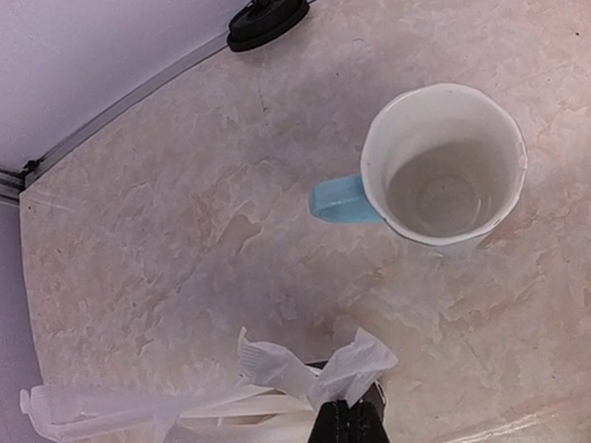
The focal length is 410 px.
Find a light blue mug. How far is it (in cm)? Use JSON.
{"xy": [445, 161], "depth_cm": 27.3}
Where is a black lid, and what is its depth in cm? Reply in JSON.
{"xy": [275, 11], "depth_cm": 34.8}
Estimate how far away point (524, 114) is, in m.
0.296
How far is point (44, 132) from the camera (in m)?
0.435
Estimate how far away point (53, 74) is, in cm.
36.1
